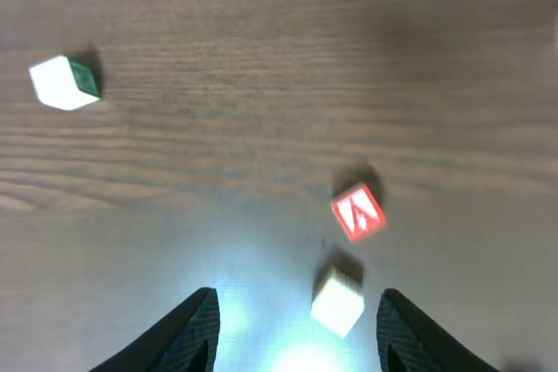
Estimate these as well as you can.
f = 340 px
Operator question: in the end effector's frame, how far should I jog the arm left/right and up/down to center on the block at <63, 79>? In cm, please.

17.9 to the left and 3.4 up

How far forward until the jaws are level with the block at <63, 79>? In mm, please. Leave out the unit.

197

